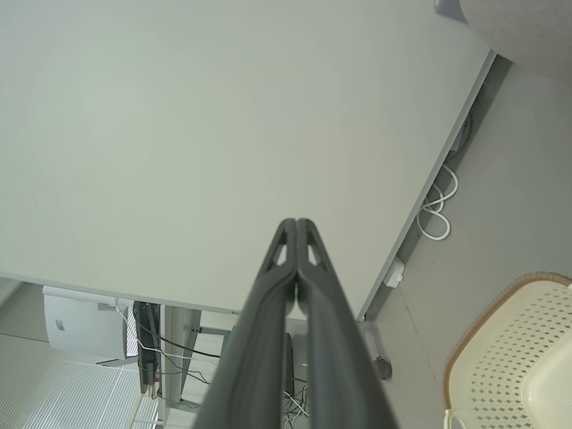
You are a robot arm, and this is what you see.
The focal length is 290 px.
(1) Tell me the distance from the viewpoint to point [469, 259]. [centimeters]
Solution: 66.5 cm.
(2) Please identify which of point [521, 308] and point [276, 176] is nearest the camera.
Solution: Point [521, 308].
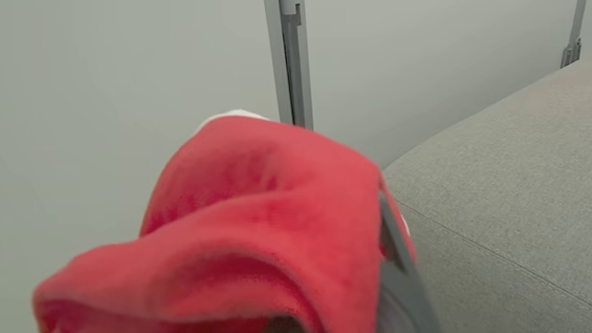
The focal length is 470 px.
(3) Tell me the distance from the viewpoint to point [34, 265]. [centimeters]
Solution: 63.3 cm.
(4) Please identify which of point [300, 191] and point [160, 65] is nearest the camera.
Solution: Point [300, 191].
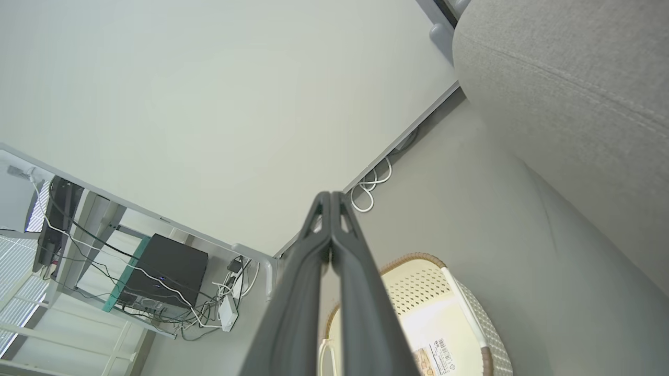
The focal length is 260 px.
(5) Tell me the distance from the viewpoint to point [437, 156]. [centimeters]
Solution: 74.3 cm.
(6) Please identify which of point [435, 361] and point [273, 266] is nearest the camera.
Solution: Point [435, 361].
